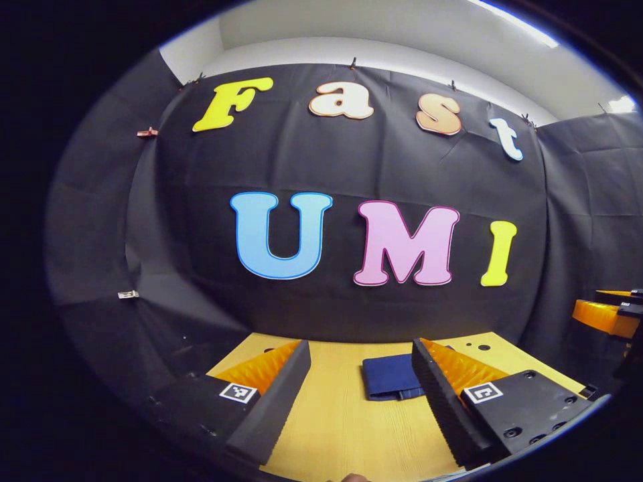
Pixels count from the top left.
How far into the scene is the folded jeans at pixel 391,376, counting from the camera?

From the viewpoint of this photo, the folded jeans at pixel 391,376 is 19.4 inches away.

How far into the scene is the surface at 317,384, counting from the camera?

From the viewpoint of this photo, the surface at 317,384 is 20.2 inches away.

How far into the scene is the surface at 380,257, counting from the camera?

From the viewpoint of this photo, the surface at 380,257 is 26.0 inches away.

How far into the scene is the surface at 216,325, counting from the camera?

From the viewpoint of this photo, the surface at 216,325 is 30.3 inches away.

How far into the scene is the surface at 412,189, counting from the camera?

From the viewpoint of this photo, the surface at 412,189 is 25.3 inches away.

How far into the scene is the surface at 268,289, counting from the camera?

From the viewpoint of this photo, the surface at 268,289 is 28.1 inches away.

